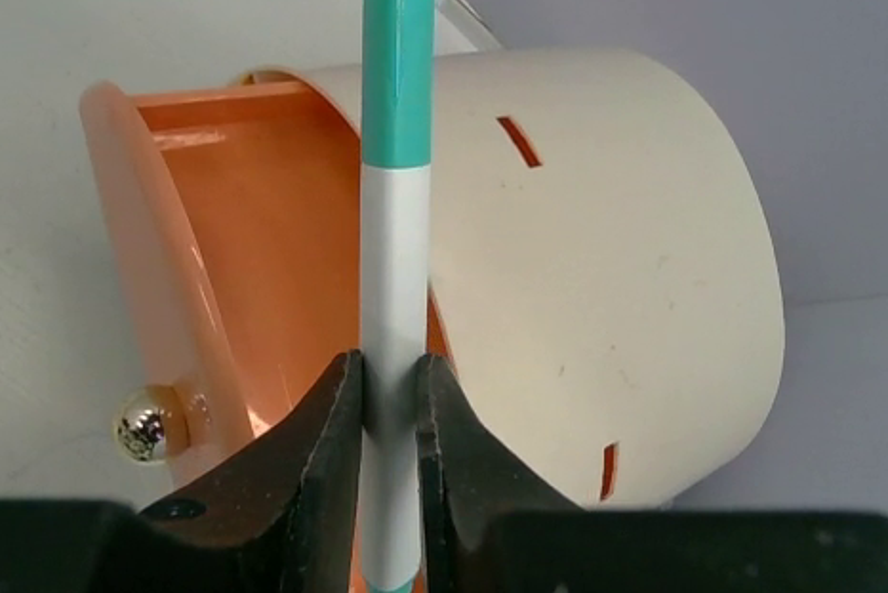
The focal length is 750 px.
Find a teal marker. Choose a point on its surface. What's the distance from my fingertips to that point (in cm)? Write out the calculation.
Where the fingertips would meet: at (392, 367), depth: about 14.9 cm
Teal marker: at (399, 14), depth: about 11.9 cm
Forward = object depth - fingertip depth = 11.9 - 14.9 = -3.0 cm
Right of the fingertips: about 0.2 cm
Down from the fingertips: about -5.9 cm
Distance = sqrt(forward^2 + right^2 + down^2) = sqrt((-3.0)^2 + 0.2^2 + (-5.9)^2) = 6.6 cm
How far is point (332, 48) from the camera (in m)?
0.49
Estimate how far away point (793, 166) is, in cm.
55.6
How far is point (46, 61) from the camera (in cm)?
40.1
